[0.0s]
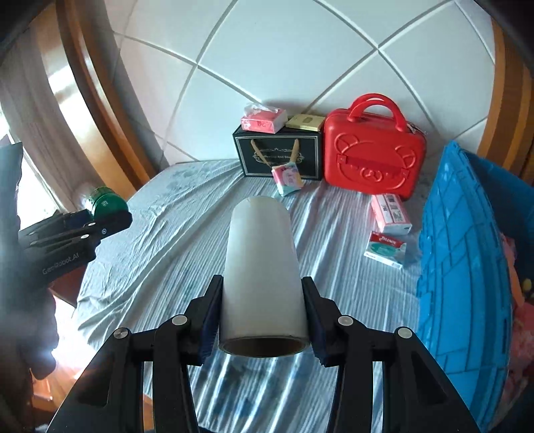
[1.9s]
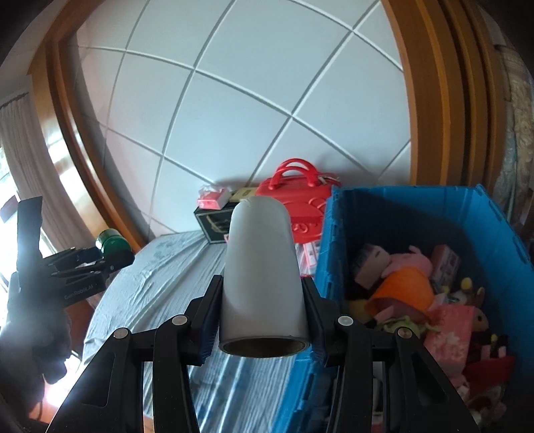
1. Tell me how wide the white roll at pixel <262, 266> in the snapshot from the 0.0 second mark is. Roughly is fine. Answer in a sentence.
The span of the white roll at pixel <262, 266> in the snapshot from the 0.0 second mark from edge to edge is 41 millimeters.
